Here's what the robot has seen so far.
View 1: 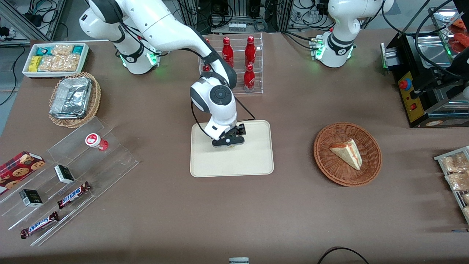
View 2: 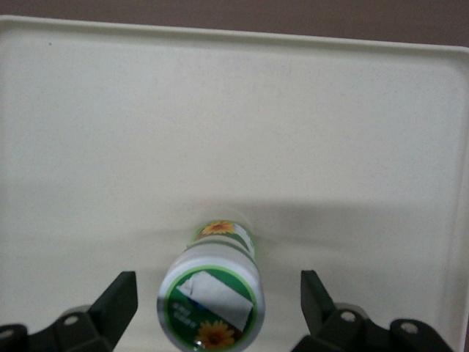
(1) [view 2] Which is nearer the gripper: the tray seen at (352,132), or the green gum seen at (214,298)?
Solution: green gum
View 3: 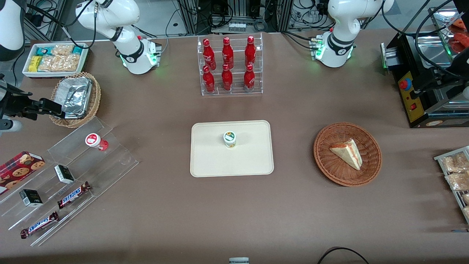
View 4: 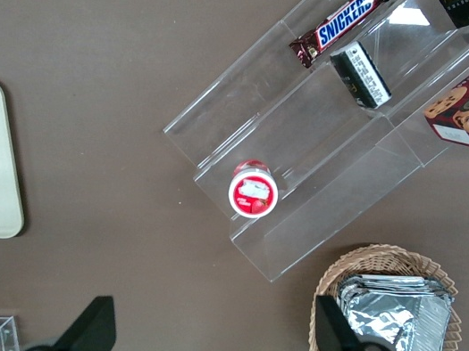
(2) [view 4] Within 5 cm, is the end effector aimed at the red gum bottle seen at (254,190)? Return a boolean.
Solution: True
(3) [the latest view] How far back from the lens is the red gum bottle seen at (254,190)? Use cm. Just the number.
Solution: 38.0
